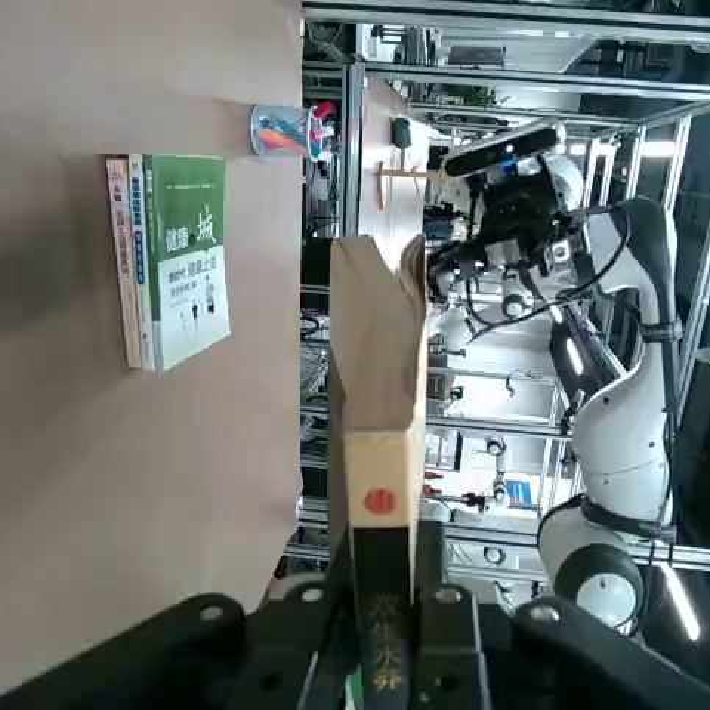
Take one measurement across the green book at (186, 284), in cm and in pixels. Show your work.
Actual size: about 23.3 cm
Opposite edges: (183, 157), (189, 356)
Size in the image = sqrt((189 - 183)^2 + (356 - 157)^2) = 199 px
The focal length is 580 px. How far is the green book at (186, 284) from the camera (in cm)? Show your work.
Depth = focal length * actual size / size in the image = 580 * 23.3 / 199 = 67.9 cm
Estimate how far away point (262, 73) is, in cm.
96.3
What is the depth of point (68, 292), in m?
0.55
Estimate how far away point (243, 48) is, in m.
0.87
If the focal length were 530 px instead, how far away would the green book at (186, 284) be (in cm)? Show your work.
Depth = focal length * actual size / size in the image = 530 * 23.3 / 199 = 62.1 cm
